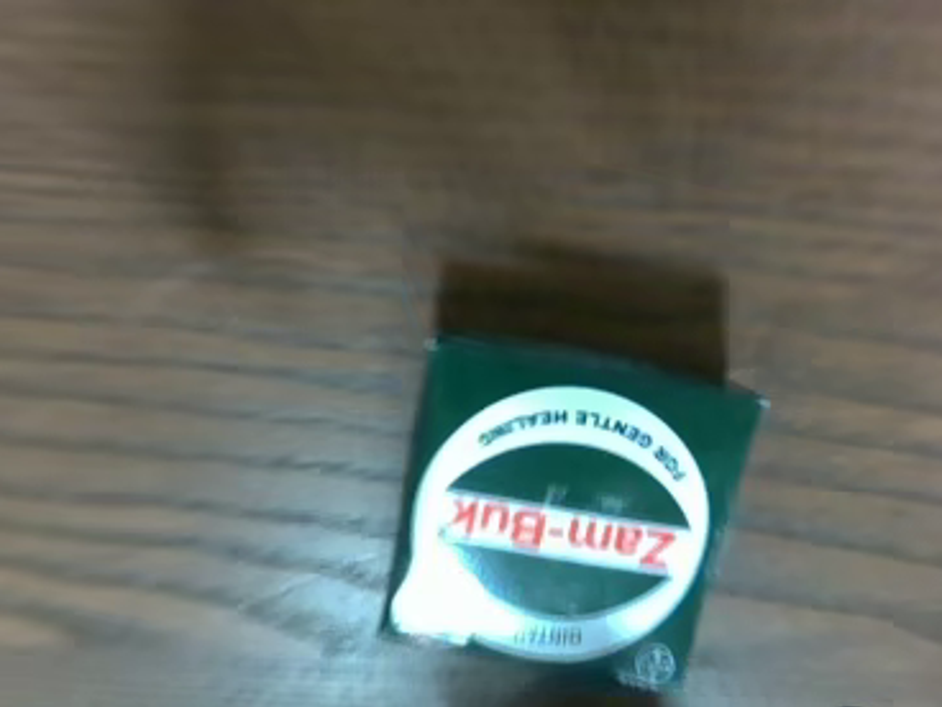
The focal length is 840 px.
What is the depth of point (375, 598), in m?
0.195
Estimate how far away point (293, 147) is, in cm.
16.9
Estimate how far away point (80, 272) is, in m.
0.178
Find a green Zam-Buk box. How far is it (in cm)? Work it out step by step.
Location: (582, 449)
Endpoints: (411, 475), (718, 542)
Apparent size = sqrt((718 - 411)**2 + (542 - 475)**2) = 314 px
Physical size ~ 6.0 cm
Distance from the camera = focal length * physical size / apparent size = 840 * 6.0 / 314 = 16.1 cm
